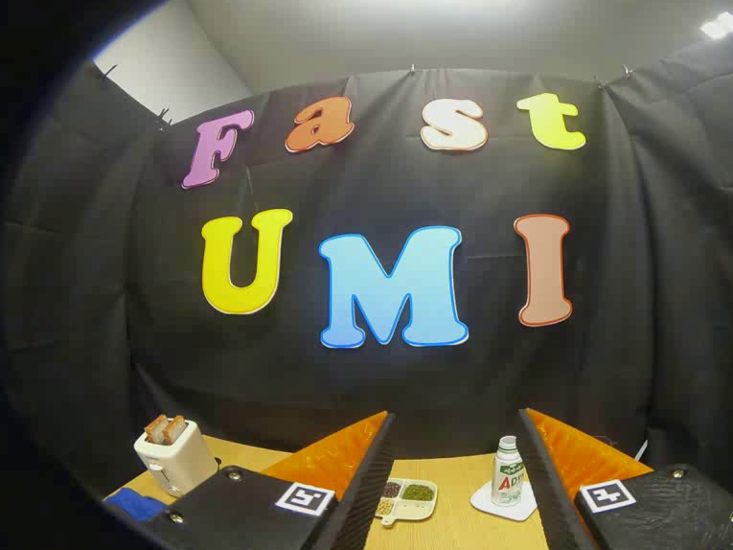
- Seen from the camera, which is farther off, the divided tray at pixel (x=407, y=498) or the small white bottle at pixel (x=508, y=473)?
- the divided tray
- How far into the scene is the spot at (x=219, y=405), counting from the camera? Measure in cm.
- It's roughly 68.3 centimetres from the lens.
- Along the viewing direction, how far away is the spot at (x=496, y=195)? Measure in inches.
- Looks like 24.4 inches.
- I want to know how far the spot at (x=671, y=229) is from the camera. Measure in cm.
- 43.7 centimetres from the camera.
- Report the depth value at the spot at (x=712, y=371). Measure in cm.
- Around 29.5 centimetres.
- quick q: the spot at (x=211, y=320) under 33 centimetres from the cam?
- no
